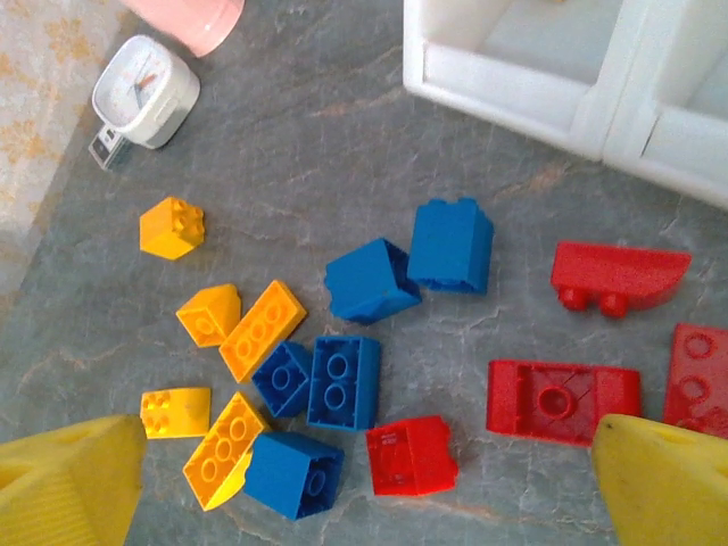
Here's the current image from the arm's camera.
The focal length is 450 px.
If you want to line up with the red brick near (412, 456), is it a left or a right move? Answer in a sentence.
To grasp the red brick near (412, 456), the jaws have to slide right.
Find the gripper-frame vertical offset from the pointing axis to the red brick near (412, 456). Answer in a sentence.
The gripper's vertical error to the red brick near (412, 456), expressed in its own frame, is 8.4cm down.
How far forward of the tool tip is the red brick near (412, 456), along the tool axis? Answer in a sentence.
The gripper's remaining advance to be level with the red brick near (412, 456) is 6.9cm.
